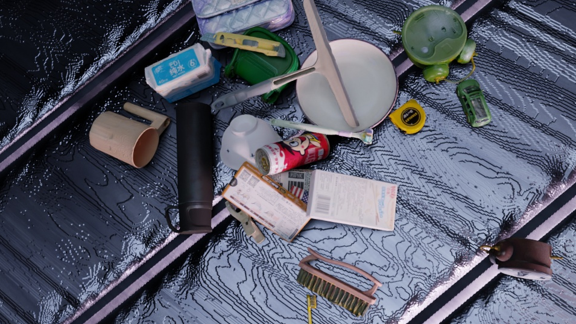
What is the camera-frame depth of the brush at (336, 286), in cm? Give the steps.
Edges: (300, 260), (375, 301)
Real size across the line of sight: about 14.6 cm
Size in the image = sqrt((375 - 300)^2 + (301 - 260)^2) = 85 px
Focal length: about 550 px
Distance from the camera = focal length * real size / size in the image = 550 * 14.6 / 85 = 94.5 cm
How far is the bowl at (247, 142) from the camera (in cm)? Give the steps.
Edges: (223, 163), (268, 121)
Real size across the line of sight: about 11.2 cm
Size in the image = sqrt((268 - 223)^2 + (163 - 121)^2) = 62 px
Distance from the camera = focal length * real size / size in the image = 550 * 11.2 / 62 = 99.4 cm
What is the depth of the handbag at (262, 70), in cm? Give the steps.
Edges: (234, 49), (288, 84)
Real size across the line of sight: about 12.4 cm
Size in the image = sqrt((288 - 234)^2 + (84 - 49)^2) = 64 px
Distance from the camera = focal length * real size / size in the image = 550 * 12.4 / 64 = 106.6 cm
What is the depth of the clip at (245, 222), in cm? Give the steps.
Edges: (227, 200), (259, 243)
Real size across the line of sight: about 9.9 cm
Size in the image = sqrt((259 - 227)^2 + (243 - 200)^2) = 54 px
Distance from the camera = focal length * real size / size in the image = 550 * 9.9 / 54 = 100.8 cm
